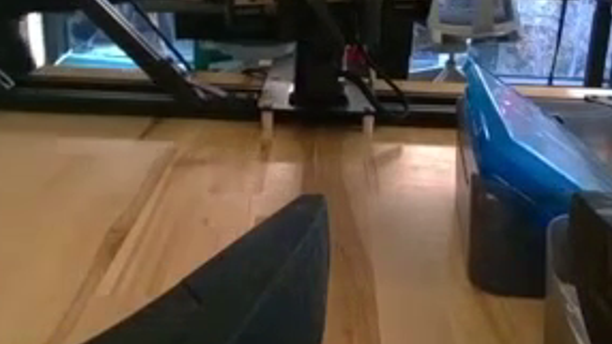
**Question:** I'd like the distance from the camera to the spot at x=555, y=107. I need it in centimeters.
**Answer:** Roughly 60.3 cm from the viewpoint.

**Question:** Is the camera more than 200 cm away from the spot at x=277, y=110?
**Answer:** No

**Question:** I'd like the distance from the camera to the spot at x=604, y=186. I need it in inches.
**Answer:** It's 16.1 in away.

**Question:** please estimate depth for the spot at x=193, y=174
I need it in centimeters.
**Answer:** 62.6 cm or so.

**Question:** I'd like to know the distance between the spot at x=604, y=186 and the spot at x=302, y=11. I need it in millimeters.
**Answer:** Best guess: 283 mm.

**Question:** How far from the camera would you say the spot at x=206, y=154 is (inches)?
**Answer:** It's about 26.3 in away.

